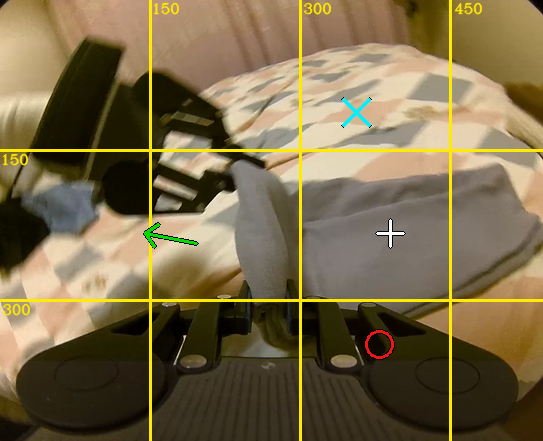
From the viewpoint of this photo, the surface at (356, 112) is 53.2 centimetres away.
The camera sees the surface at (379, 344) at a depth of 6.3 centimetres.
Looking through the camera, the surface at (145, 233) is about 44.9 centimetres away.
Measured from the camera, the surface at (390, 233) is 25.2 centimetres away.
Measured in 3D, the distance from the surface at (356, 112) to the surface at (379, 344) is 58.9 centimetres.
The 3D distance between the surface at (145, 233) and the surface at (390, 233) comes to 41.8 centimetres.
